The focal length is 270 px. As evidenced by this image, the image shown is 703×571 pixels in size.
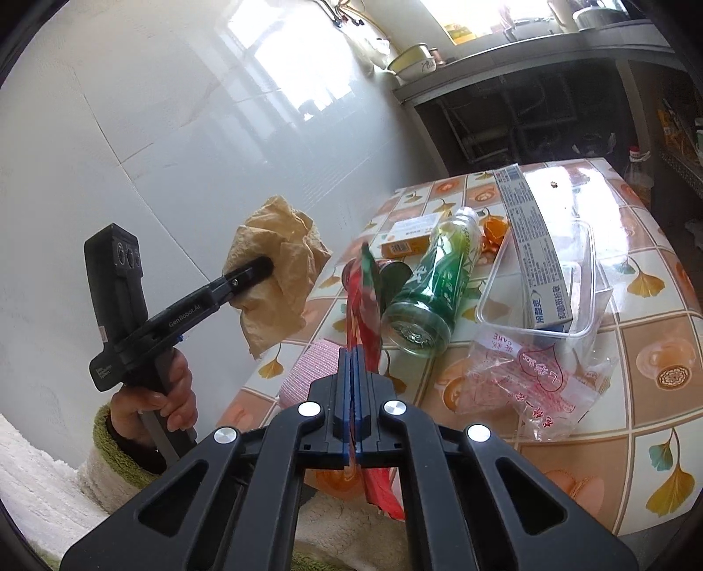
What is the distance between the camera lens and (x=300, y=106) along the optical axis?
55.3cm

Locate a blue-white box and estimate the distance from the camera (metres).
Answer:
(527, 245), 0.208 metres

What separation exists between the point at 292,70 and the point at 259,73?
0.13 m

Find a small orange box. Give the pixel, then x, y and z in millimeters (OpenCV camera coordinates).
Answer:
(404,241), at (92, -81, 434)

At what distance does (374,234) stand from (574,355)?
0.48 meters

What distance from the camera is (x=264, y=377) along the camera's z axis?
39.6 centimetres

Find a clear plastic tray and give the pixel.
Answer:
[584,281]

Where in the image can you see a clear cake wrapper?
(527, 382)

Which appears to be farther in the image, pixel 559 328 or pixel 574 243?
pixel 574 243

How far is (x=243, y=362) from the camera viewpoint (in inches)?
16.30

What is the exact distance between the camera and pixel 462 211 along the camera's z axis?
13.56 inches

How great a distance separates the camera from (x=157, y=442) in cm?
14.7

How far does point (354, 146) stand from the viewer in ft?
2.29

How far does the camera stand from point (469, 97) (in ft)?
3.52

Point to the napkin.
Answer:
[281,258]

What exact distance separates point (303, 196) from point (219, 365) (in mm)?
368

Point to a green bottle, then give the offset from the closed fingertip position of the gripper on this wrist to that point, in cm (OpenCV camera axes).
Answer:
(434, 281), offset (8.6, -4.6, 13.7)

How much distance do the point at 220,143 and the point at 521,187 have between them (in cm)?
47.9

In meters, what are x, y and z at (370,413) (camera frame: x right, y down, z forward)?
(0.007, 0.039, 0.080)

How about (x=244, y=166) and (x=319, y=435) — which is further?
(x=244, y=166)

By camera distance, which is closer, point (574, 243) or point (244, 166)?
point (574, 243)

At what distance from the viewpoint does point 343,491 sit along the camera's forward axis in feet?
0.63

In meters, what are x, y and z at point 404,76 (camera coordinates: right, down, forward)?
(0.248, -0.963, 0.917)
